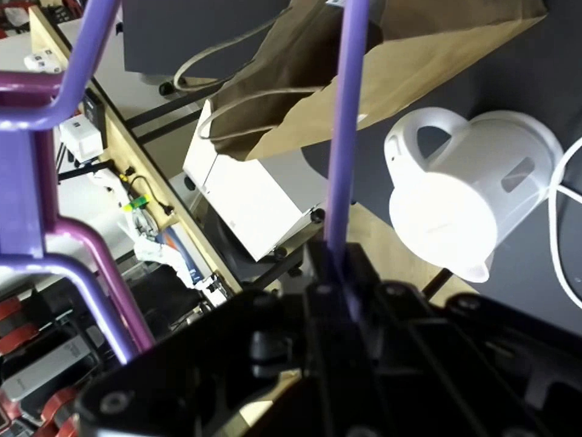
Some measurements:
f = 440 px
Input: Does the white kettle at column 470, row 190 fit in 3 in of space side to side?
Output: no
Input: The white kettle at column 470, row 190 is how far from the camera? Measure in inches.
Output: ~17.6 in
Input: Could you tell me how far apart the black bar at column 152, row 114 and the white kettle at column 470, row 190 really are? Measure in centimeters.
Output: ~158.5 cm
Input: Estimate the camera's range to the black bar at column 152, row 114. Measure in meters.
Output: ~1.837 m
